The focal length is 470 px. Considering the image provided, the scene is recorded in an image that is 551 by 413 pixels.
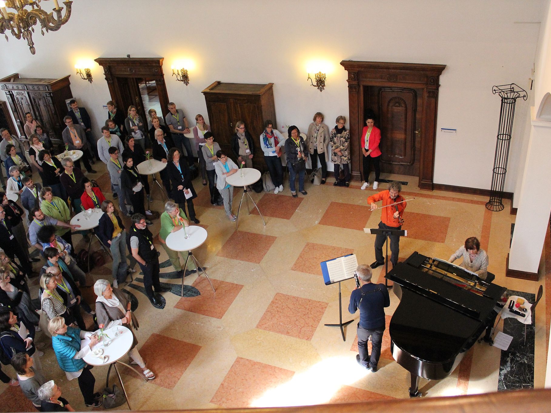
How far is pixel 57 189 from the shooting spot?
9137 millimetres

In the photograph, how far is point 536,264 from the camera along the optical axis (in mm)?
6919

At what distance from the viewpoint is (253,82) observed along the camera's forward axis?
10.1 metres

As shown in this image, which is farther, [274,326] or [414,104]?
[414,104]

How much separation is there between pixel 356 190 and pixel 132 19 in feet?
20.3

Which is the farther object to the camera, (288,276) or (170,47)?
(170,47)

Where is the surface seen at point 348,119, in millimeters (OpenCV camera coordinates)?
(1490, -1776, 9591)

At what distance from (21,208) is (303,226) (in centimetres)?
583

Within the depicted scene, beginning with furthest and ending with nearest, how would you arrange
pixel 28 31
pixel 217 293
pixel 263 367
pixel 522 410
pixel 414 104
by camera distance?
pixel 414 104, pixel 217 293, pixel 263 367, pixel 28 31, pixel 522 410

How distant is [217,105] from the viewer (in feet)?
33.2

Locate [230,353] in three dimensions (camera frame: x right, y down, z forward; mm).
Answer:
(-608, 1993, 6374)

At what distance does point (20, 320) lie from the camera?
6.09 meters

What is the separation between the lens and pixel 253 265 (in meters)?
7.99

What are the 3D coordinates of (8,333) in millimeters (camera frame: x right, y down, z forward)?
(-3128, 1487, 5494)

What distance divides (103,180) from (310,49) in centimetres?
585

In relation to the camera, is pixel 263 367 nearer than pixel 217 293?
Yes

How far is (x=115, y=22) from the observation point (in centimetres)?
1062

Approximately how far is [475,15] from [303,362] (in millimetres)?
6051

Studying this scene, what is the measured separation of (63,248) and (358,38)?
245 inches

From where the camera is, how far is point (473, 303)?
17.7 feet

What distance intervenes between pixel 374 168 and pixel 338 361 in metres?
5.13

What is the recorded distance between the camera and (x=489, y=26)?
763 centimetres

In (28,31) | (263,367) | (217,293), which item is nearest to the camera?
(28,31)
